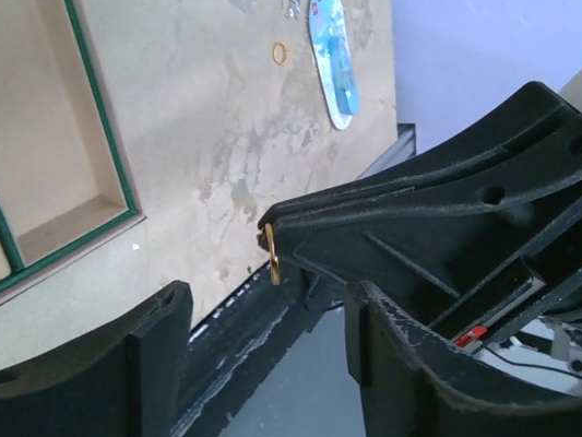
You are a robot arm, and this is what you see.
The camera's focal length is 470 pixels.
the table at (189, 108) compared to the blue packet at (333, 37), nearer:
The table
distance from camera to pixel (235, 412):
459 millimeters
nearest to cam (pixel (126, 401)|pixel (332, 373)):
Pixel (126, 401)
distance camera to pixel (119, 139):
249 millimeters
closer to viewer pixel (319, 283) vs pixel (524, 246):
Pixel (524, 246)
